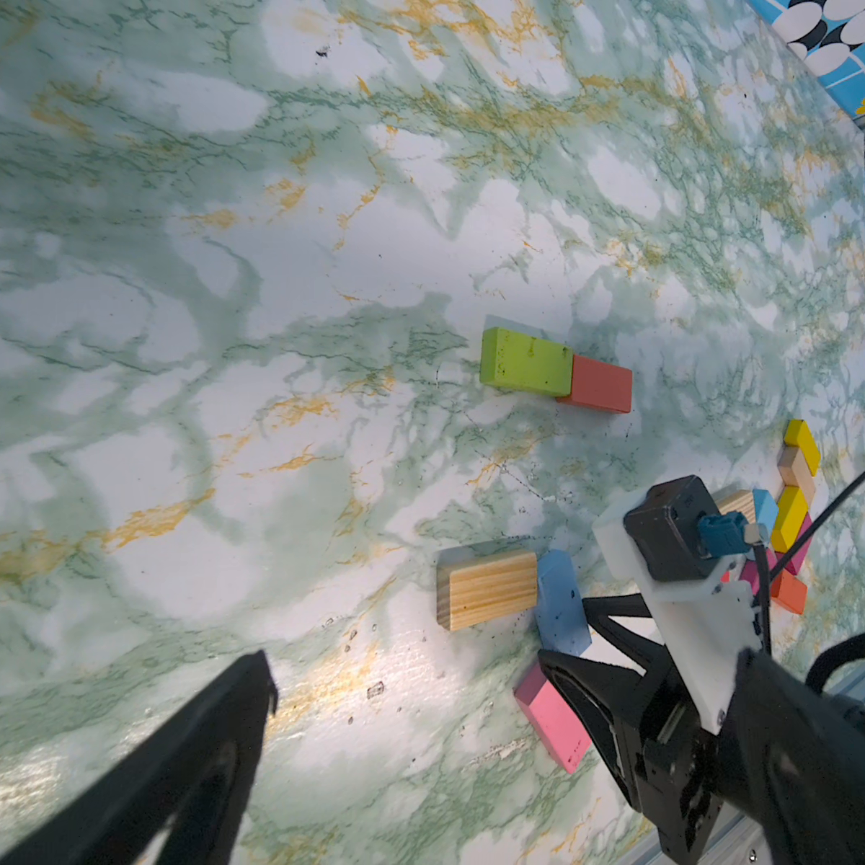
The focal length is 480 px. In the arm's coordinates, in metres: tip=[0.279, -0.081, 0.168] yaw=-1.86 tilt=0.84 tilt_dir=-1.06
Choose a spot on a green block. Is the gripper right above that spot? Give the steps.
Green block: pixel (525, 362)
Where the gripper would land: (279, 554)
Error right in the image ≈ 0.128 m
Error up in the image ≈ 0.092 m
Image right, in the arm's axes = (cos(yaw), sin(yaw)) = (cos(-1.86), sin(-1.86)) = (-0.285, -0.958)
Image up, in the arm's axes = (-sin(yaw), cos(yaw)) = (0.958, -0.285)
Move = error right · image right + error up · image up = 0.128 · (-0.285, -0.958) + 0.092 · (0.958, -0.285) = (0.052, -0.149) m
New position = tip + move = (0.279, -0.081) + (0.052, -0.149) = (0.331, -0.230) m
Length of the move = √(0.052² + (-0.149)²) = 0.158 m
Lined up (within 0.02 m)? 0.158 ≥ 0.02, so no
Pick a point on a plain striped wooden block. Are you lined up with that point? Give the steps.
Plain striped wooden block: pixel (487, 587)
Where the gripper would land: (279, 554)
Error right in the image ≈ 0.105 m
Error up in the image ≈ -0.026 m
Image right, in the arm's axes = (cos(yaw), sin(yaw)) = (cos(-1.86), sin(-1.86)) = (-0.285, -0.958)
Image up, in the arm's axes = (-sin(yaw), cos(yaw)) = (0.958, -0.285)
Move = error right · image right + error up · image up = 0.105 · (-0.285, -0.958) + (-0.026) · (0.958, -0.285) = (-0.055, -0.093) m
New position = tip + move = (0.279, -0.081) + (-0.055, -0.093) = (0.224, -0.174) m
Length of the move = √((-0.055)² + (-0.093)²) = 0.108 m
Lined up (within 0.02 m)? 0.108 ≥ 0.02, so no
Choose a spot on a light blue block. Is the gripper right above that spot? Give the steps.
Light blue block: pixel (559, 614)
Where the gripper would land: (279, 554)
Error right in the image ≈ 0.160 m
Error up in the image ≈ -0.049 m
Image right, in the arm's axes = (cos(yaw), sin(yaw)) = (cos(-1.86), sin(-1.86)) = (-0.285, -0.958)
Image up, in the arm's axes = (-sin(yaw), cos(yaw)) = (0.958, -0.285)
Move = error right · image right + error up · image up = 0.160 · (-0.285, -0.958) + (-0.049) · (0.958, -0.285) = (-0.093, -0.139) m
New position = tip + move = (0.279, -0.081) + (-0.093, -0.139) = (0.186, -0.220) m
Length of the move = √((-0.093)² + (-0.139)²) = 0.167 m
Lined up (within 0.02 m)? 0.167 ≥ 0.02, so no
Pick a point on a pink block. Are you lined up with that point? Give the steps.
Pink block: pixel (559, 728)
Where the gripper would land: (279, 554)
Error right in the image ≈ 0.161 m
Error up in the image ≈ -0.113 m
Image right, in the arm's axes = (cos(yaw), sin(yaw)) = (cos(-1.86), sin(-1.86)) = (-0.285, -0.958)
Image up, in the arm's axes = (-sin(yaw), cos(yaw)) = (0.958, -0.285)
Move = error right · image right + error up · image up = 0.161 · (-0.285, -0.958) + (-0.113) · (0.958, -0.285) = (-0.154, -0.122) m
New position = tip + move = (0.279, -0.081) + (-0.154, -0.122) = (0.125, -0.203) m
Length of the move = √((-0.154)² + (-0.122)²) = 0.196 m
Lined up (within 0.02 m)? 0.196 ≥ 0.02, so no
